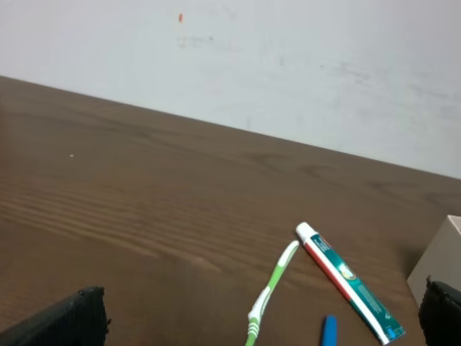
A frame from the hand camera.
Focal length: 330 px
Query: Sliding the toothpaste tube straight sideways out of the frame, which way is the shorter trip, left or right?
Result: right
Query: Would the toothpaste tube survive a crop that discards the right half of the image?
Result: no
